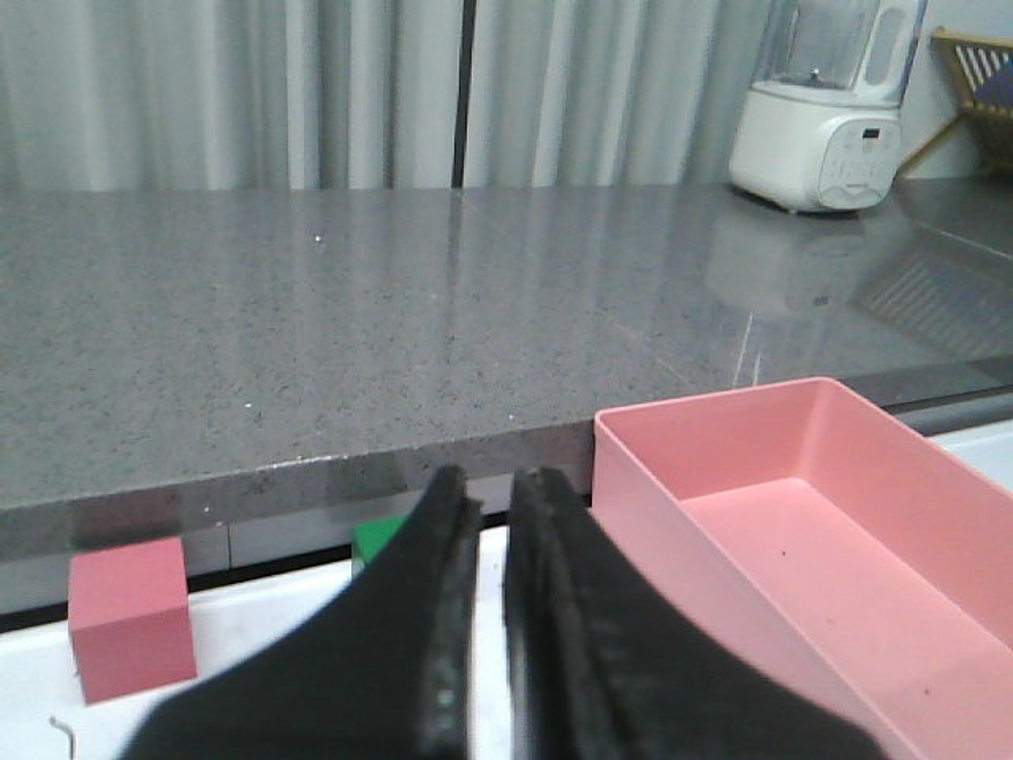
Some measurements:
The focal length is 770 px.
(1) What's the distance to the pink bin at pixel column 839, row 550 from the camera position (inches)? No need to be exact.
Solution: Looks like 24 inches.
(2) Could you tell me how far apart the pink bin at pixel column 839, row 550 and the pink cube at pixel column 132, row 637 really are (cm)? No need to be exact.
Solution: Looks like 50 centimeters.
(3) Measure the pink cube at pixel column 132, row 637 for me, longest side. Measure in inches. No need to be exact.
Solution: I'd put the pink cube at pixel column 132, row 637 at 3 inches.
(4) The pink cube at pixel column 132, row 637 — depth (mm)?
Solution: 425 millimeters, roughly.
